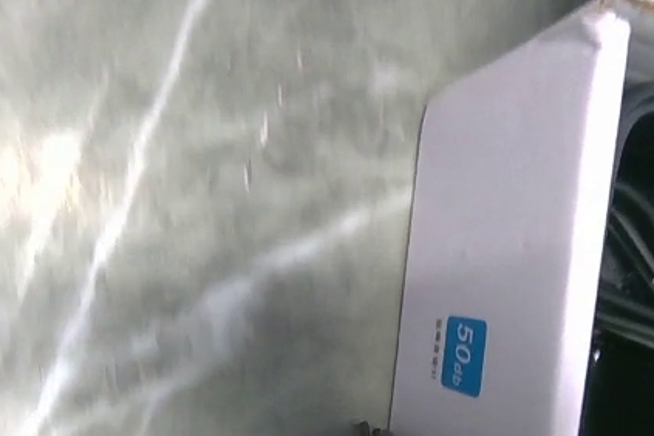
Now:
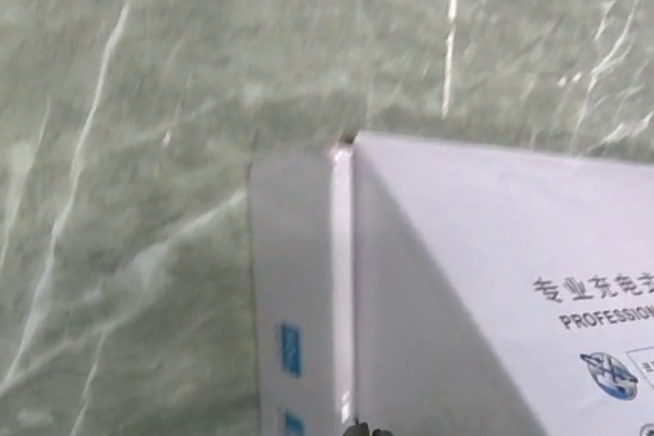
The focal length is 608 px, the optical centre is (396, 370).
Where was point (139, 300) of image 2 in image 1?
[207, 356]
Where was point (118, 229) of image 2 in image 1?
[185, 256]
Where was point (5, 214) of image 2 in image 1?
[32, 228]
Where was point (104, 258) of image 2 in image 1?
[163, 296]
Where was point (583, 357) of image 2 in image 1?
out of view
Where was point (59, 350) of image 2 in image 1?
[91, 419]
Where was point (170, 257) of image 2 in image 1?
[255, 298]
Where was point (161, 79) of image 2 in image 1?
[261, 54]
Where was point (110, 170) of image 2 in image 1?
[181, 175]
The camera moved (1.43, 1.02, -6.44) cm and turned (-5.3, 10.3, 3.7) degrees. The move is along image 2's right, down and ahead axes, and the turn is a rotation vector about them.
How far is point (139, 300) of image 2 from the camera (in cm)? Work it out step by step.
In image 1: (207, 356)
Lens distortion: small
Corrected for the turn = (207, 356) rotated by (5.3, -10.3, -3.7) degrees = (75, 313)
Disparity in x = 75 - 139 = -64 px
Pixels from centre = 75 - 396 = -321 px
Depth = (focal length * move right - pixels from centre * move ahead) / disparity = (608 * 1.43 - (-321) * (-6.44)) / (-64) = (869.44 - 2067.24) / (-64) = -1197.8 / (-64) = 18.7 cm
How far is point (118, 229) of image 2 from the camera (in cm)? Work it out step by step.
In image 1: (185, 256)
Lens distortion: small
Corrected for the turn = (185, 256) rotated by (5.3, -10.3, -3.7) degrees = (36, 203)
Disparity in x = 36 - 118 = -82 px
Pixels from centre = 36 - 396 = -360 px
Depth = (focal length * move right - pixels from centre * move ahead) / disparity = (608 * 1.43 - (-360) * (-6.44)) / (-82) = (869.44 - 2318.4) / (-82) = -1448.96 / (-82) = 17.7 cm
